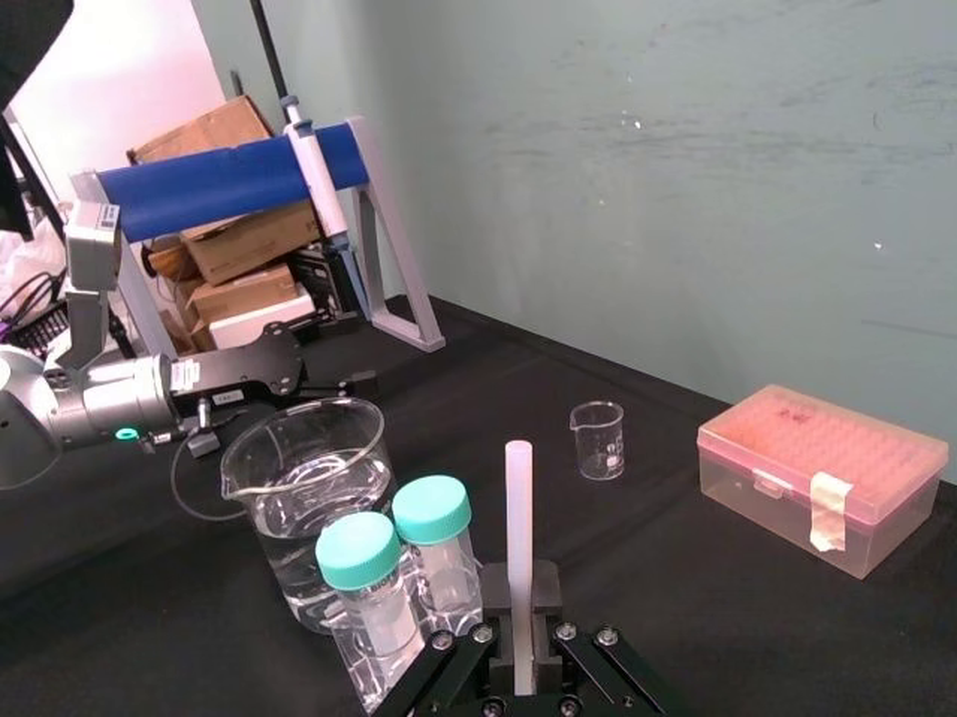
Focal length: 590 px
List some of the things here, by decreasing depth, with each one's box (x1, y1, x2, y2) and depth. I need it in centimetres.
cardboard box: [185, 202, 320, 285], 180.1 cm
cardboard box: [188, 264, 296, 324], 176.3 cm
cardboard box: [127, 96, 272, 239], 166.4 cm
small glass beaker: [570, 400, 625, 481], 42.7 cm
small glass beaker: [221, 397, 395, 633], 37.2 cm
pink pipette tip box: [698, 385, 948, 578], 31.8 cm

